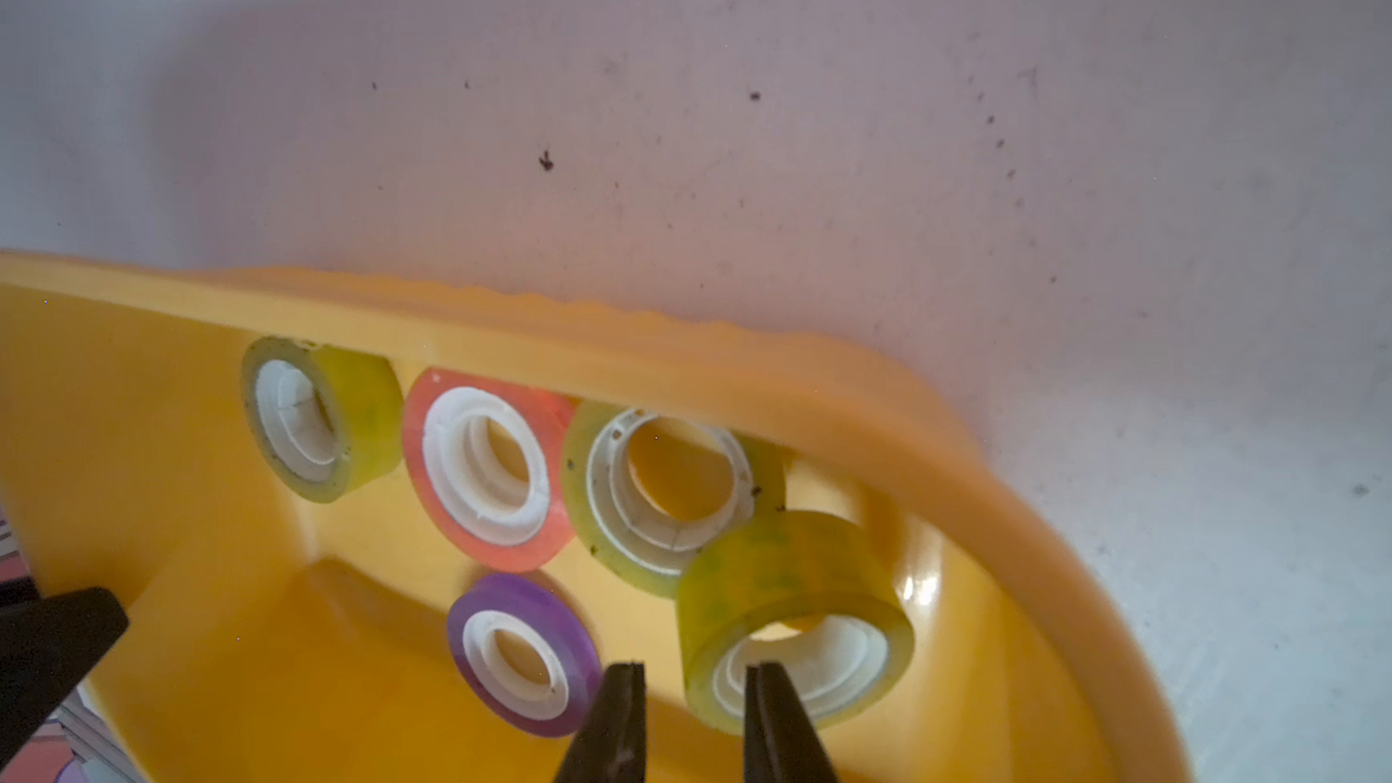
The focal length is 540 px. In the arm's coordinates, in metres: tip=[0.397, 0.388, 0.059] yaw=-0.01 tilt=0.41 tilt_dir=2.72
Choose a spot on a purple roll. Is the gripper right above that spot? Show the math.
Purple roll: pixel (509, 605)
Going straight down, the gripper lands at: (733, 655)
Gap right in the image ≈ -0.084 m
Gap up in the image ≈ -0.035 m (as if seen from straight overhead; perspective puts the point's pixel above the landing spot)
Image right, in the arm's axes = (cos(yaw), sin(yaw)) = (cos(-0.01), sin(-0.01)) = (1.000, -0.010)
Image up, in the arm's axes = (-sin(yaw), cos(yaw)) = (0.010, 1.000)
Move = gap right · image right + gap up · image up = -0.084 · (1.000, -0.010) + (-0.035) · (0.010, 1.000) = (-0.084, -0.034) m
Goal = tip + move = (0.397, 0.388) + (-0.084, -0.034) = (0.313, 0.354) m
Length of the move = √((-0.084)² + (-0.034)²) = 0.091 m
Lined up (within 0.02 m)? 0.091 ≥ 0.02, so no
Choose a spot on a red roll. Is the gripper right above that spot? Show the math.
Red roll: pixel (498, 515)
Going straight down, the gripper lands at: (733, 655)
Gap right in the image ≈ -0.075 m
Gap up in the image ≈ 0.001 m
Image right, in the arm's axes = (cos(yaw), sin(yaw)) = (cos(-0.01), sin(-0.01)) = (1.000, -0.010)
Image up, in the arm's axes = (-sin(yaw), cos(yaw)) = (0.010, 1.000)
Move = gap right · image right + gap up · image up = -0.075 · (1.000, -0.010) + 0.001 · (0.010, 1.000) = (-0.075, 0.002) m
Goal = tip + move = (0.397, 0.388) + (-0.075, 0.002) = (0.322, 0.390) m
Length of the move = √((-0.075)² + 0.002²) = 0.075 m
Lined up (within 0.02 m)? 0.075 ≥ 0.02, so no
